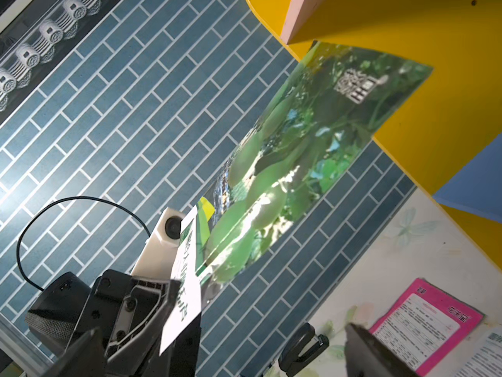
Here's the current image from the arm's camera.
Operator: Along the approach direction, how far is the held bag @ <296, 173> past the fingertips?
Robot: About 4.4 cm
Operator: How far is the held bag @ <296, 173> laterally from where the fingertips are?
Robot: Right by 3.4 cm
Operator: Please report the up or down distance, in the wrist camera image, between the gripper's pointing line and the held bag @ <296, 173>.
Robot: Up by 4.2 cm
